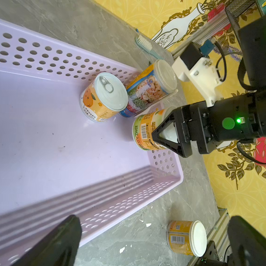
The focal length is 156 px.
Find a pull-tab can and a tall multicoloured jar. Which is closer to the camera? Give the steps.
Pull-tab can: at (103, 97), depth ≈ 28.6 cm
Tall multicoloured jar: at (150, 89), depth ≈ 31.8 cm
Compare the depths: 28.6 < 31.8
Answer: pull-tab can
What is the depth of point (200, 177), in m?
0.602
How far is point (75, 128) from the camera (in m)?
0.290
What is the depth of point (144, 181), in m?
0.379
